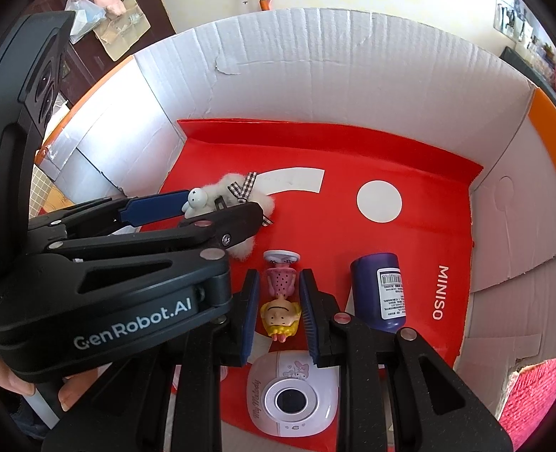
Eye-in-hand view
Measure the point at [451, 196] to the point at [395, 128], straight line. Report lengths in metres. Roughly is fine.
about 0.07 m
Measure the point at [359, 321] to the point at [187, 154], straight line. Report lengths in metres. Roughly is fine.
about 0.18 m
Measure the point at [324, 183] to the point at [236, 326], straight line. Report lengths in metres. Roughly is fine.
about 0.11 m
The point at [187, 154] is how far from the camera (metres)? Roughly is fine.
about 0.17 m
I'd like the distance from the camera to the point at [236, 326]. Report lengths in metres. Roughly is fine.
about 0.07 m
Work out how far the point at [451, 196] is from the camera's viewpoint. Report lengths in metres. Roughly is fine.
about 0.13 m
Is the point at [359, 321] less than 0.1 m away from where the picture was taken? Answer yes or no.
yes
